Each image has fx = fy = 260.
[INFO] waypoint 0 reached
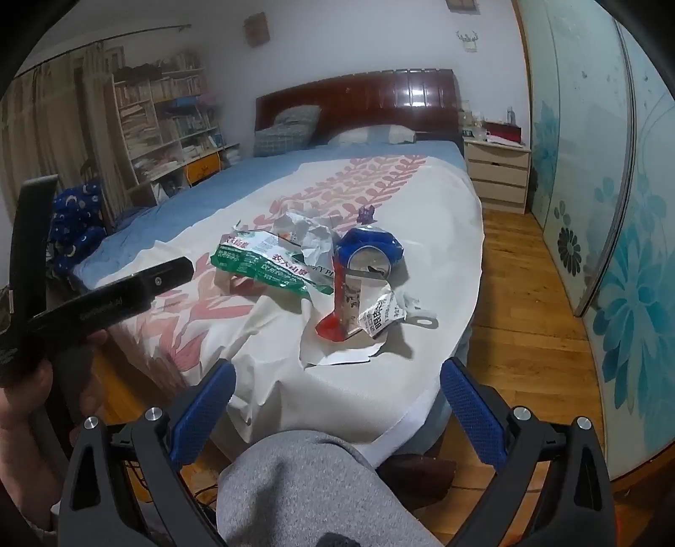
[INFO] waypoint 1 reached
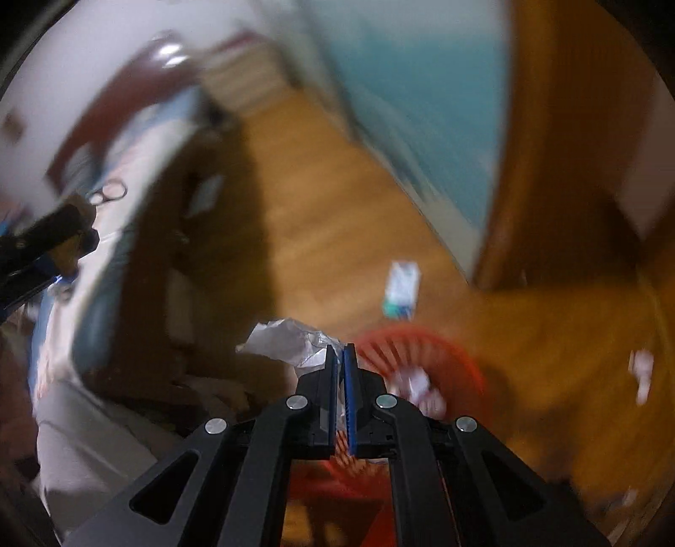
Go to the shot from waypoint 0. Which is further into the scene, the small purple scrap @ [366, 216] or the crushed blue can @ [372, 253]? My answer is the small purple scrap.
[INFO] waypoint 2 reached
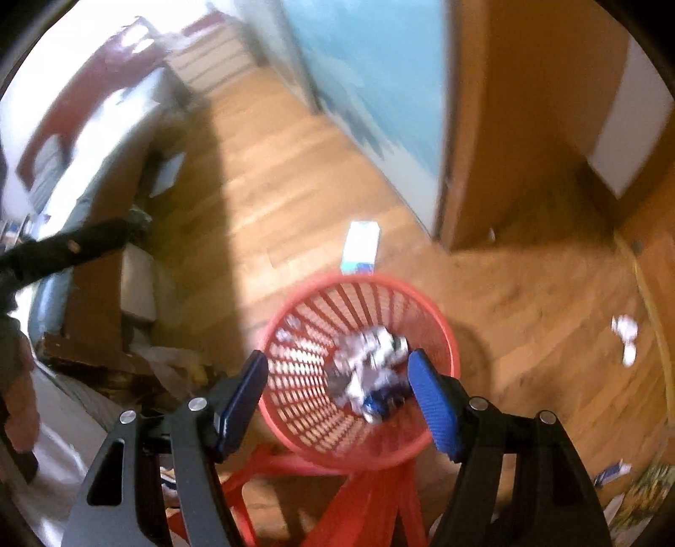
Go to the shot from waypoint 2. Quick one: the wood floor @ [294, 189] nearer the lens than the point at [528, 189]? No.
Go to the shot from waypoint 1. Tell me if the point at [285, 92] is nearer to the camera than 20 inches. No.
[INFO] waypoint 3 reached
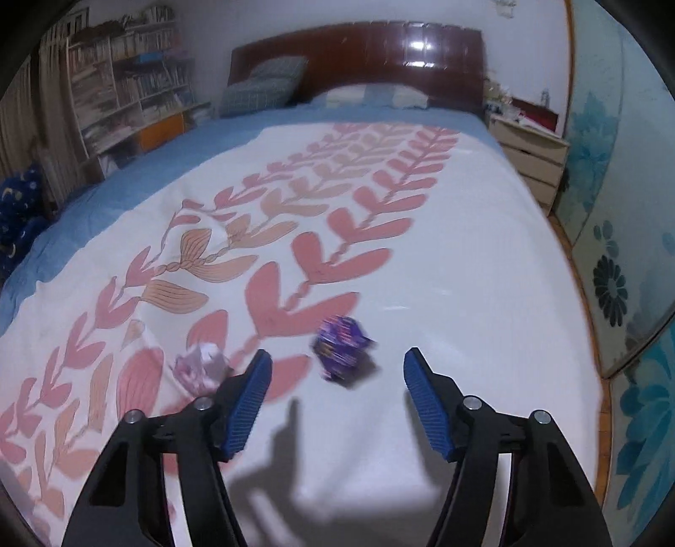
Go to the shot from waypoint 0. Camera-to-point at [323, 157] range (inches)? That's 53.1 inches.
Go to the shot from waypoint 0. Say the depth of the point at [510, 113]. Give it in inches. Its depth is about 53.1 inches.
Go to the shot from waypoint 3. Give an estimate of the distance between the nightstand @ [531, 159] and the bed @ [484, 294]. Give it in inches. Just about 55.4 inches.
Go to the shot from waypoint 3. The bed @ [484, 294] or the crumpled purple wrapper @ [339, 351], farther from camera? I think the bed.
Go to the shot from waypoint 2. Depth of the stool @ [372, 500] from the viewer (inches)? Roughly 9.4 inches.
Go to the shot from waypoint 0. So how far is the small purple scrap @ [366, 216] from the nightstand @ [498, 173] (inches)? They're about 61.0 inches apart.
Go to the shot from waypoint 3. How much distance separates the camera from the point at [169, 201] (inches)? It's 16.5 inches away.
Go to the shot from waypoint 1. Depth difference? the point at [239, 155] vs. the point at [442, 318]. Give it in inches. Estimated 26.7 inches.
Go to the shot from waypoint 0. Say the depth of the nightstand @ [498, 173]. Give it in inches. It's about 56.3 inches away.
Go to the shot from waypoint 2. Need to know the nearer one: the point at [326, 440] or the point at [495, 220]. Closer: the point at [326, 440]
